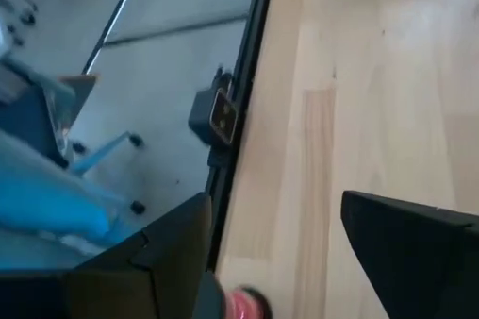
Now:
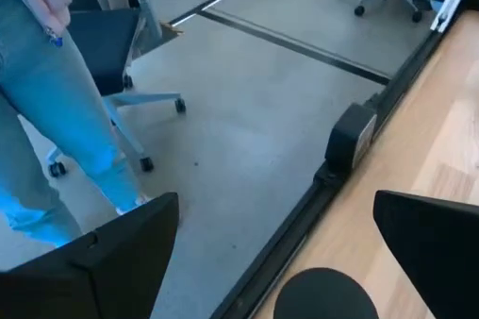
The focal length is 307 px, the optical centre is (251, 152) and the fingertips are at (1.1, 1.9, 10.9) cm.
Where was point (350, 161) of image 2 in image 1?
[222, 140]
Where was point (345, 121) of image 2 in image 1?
[197, 109]
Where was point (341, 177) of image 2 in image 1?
[229, 154]
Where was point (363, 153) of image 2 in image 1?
[239, 121]
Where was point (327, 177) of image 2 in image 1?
[217, 161]
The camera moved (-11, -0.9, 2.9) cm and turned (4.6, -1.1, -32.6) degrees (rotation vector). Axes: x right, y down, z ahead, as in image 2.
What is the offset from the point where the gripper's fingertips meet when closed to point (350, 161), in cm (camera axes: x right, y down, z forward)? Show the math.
Same point in image 1: (222, 140)
Lens distortion: small
With the camera's turn undone = (222, 140) rotated by (-4.6, 1.1, 32.6) degrees = (232, 151)
Shift in x = 232 - 350 = -118 px
Pixels from centre = 232 - 251 = -19 px
Depth = (focal length * move right - pixels from centre * move ahead) / shift = (307 * (-11) - (-19) * 2.9) / (-118) = (-3377 - (-55.1)) / (-118) = -3321.9 / (-118) = 28.2 cm
Right of the camera = (x - centre x) * depth / focal length = (350 - 251) * 28.2 / 307 = 9.1 cm
Down from the camera = (y - centre y) * depth / focal length = (161 - 152) * 28.2 / 307 = 0.8 cm
Offset = (right, down, depth) - fingertips = (9.1, 0.8, 28.2) - (1.1, 1.9, 10.9) = (8.0, -1.1, 17.3) cm
If I closed now, would that point be between the fingertips? no
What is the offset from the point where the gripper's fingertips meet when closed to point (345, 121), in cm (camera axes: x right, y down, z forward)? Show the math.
Same point in image 1: (197, 109)
Lens distortion: small
With the camera's turn undone = (197, 109) rotated by (-4.6, 1.1, 32.6) degrees = (228, 112)
Shift in x = 228 - 345 = -117 px
Pixels from centre = 228 - 251 = -23 px
Depth = (focal length * move right - pixels from centre * move ahead) / shift = (307 * (-11) - (-23) * 2.9) / (-117) = (-3377 - (-66.7)) / (-117) = -3310.3 / (-117) = 28.3 cm
Right of the camera = (x - centre x) * depth / focal length = (345 - 251) * 28.3 / 307 = 8.7 cm
Down from the camera = (y - centre y) * depth / focal length = (121 - 152) * 28.3 / 307 = -2.9 cm
Offset = (right, down, depth) - fingertips = (8.7, -2.9, 28.3) - (1.1, 1.9, 10.9) = (7.6, -4.8, 17.4) cm
If I closed now, would that point be between the fingertips? no
